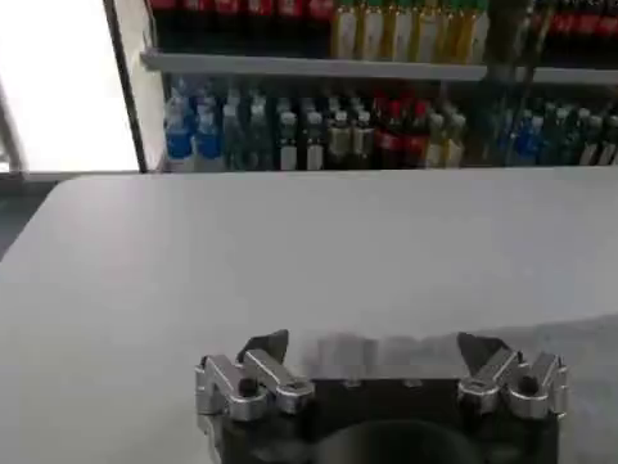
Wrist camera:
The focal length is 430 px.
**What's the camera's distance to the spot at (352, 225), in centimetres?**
35.5 centimetres

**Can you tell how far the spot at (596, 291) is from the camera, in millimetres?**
294 millimetres

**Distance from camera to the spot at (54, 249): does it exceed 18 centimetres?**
yes

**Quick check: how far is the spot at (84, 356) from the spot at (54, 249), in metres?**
0.112 metres

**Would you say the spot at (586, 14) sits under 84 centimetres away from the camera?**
no

